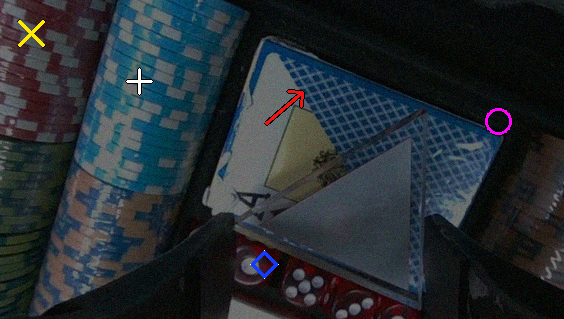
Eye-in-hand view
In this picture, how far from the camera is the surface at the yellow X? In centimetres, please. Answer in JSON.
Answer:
{"estimate_cm": 14.8}
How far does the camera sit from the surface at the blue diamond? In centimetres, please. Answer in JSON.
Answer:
{"estimate_cm": 17.1}
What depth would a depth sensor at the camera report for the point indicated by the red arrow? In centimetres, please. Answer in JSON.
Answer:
{"estimate_cm": 15.7}
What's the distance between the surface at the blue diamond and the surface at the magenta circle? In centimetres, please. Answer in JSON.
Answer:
{"estimate_cm": 9.9}
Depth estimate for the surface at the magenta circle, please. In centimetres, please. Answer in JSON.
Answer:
{"estimate_cm": 15.0}
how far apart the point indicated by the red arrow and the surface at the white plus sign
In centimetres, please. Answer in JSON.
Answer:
{"estimate_cm": 5.2}
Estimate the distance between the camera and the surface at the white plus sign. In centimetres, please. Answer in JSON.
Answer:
{"estimate_cm": 14.4}
